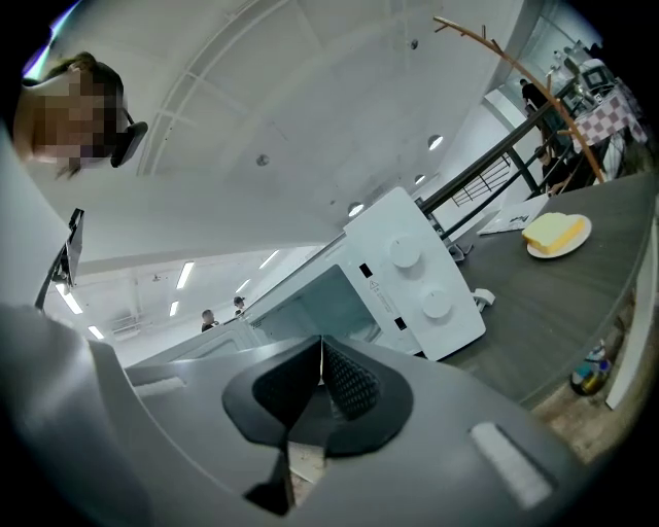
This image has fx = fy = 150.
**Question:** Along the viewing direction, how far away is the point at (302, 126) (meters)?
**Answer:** Roughly 2.335 m.

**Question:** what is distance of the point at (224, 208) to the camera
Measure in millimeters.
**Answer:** It's roughly 2298 mm from the lens.

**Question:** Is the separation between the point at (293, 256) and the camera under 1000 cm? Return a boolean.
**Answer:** True

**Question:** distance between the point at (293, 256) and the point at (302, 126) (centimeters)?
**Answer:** Around 430.7 cm, point to point.

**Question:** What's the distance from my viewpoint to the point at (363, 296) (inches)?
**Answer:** The camera is 9.4 in from the point at (363, 296).

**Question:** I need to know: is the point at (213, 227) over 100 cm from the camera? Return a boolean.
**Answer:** True

